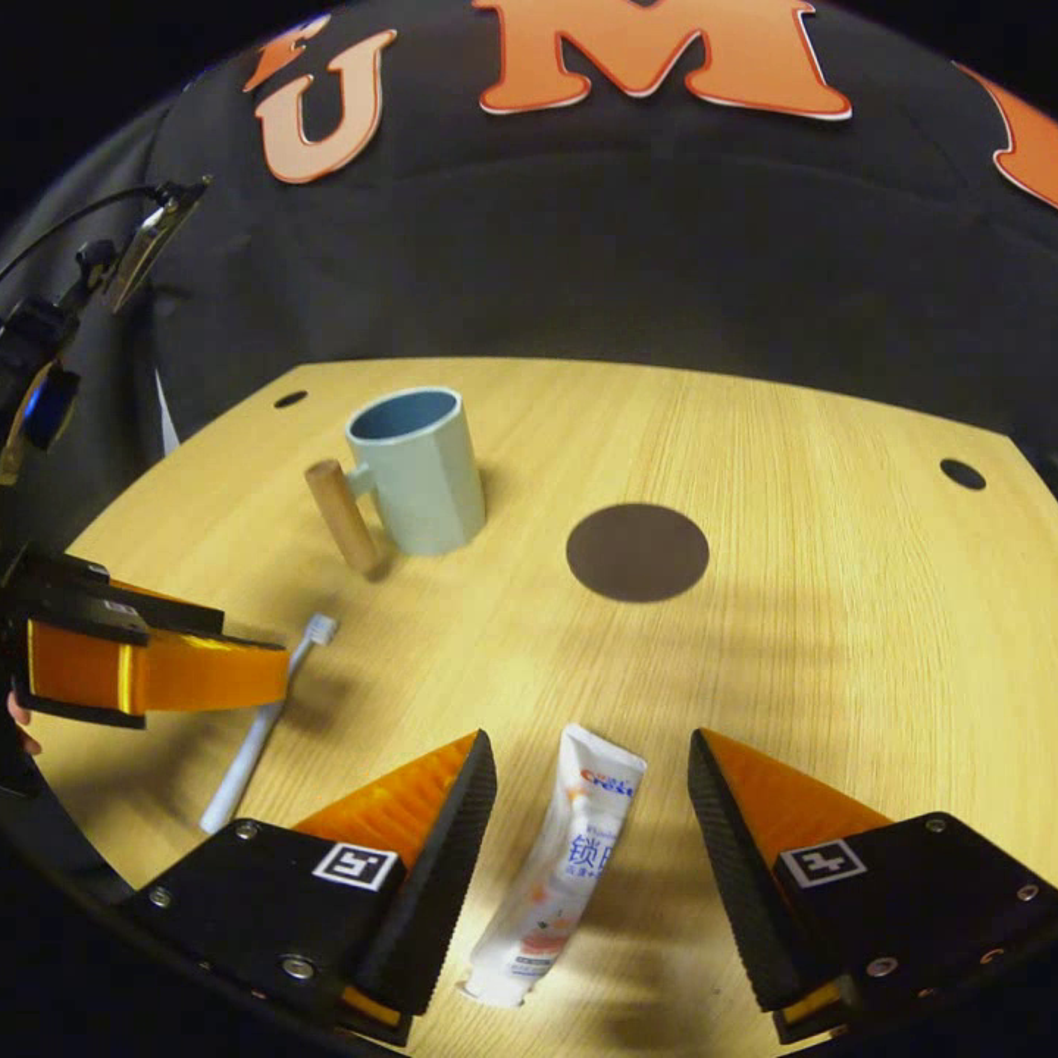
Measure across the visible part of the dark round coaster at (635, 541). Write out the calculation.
True span ≈ 8.6 cm
Edges: (567, 553), (707, 553)
Span in pixels = 707 − 567 = 140 px
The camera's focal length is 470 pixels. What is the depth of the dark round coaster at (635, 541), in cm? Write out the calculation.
Distance from the camera = focal length × true span / span in pixels = 470 × 8.6 / 140 = 28.9 cm
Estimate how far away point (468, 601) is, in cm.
26.3
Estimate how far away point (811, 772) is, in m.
0.176
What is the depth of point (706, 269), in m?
0.377
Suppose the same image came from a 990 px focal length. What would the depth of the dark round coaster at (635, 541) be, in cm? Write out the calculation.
Distance from the camera = focal length × true span / span in pixels = 990 × 8.6 / 140 = 60.8 cm
